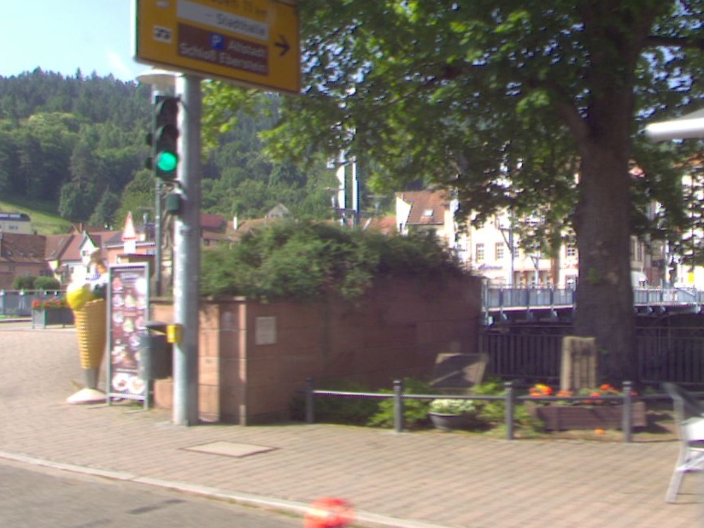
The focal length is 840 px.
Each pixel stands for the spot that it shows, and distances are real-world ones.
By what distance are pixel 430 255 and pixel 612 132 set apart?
299 centimetres

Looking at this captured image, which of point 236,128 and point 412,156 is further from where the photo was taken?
point 412,156

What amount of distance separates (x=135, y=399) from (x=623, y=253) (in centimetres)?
651

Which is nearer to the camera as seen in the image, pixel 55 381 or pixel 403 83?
pixel 403 83

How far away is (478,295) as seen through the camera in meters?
13.4

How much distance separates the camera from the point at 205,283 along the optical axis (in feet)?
32.5

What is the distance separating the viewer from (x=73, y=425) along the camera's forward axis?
934 cm

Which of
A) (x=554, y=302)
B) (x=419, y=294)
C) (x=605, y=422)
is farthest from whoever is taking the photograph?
(x=554, y=302)

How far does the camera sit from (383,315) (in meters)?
11.3

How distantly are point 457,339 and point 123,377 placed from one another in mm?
4981

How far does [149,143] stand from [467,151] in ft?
17.4

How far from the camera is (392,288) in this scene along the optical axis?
11.1 m

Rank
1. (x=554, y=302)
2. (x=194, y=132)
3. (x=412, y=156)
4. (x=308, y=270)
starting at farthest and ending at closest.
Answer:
(x=554, y=302) → (x=412, y=156) → (x=308, y=270) → (x=194, y=132)

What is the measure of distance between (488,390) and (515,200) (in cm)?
487

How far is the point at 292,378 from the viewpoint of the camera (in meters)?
9.99

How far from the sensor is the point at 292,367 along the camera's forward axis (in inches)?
393

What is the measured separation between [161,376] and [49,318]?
13.1 metres

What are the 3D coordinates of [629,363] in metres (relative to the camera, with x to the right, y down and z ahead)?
(3.52, 1.22, 10.39)

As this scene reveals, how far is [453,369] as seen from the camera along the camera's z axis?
32.6ft

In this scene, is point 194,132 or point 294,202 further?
point 294,202

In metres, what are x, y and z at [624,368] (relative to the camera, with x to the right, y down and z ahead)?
(3.45, 1.28, 10.37)

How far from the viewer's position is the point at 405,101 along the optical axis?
12.8 meters

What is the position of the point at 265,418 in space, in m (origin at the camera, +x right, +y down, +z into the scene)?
(-0.96, 1.68, 9.61)
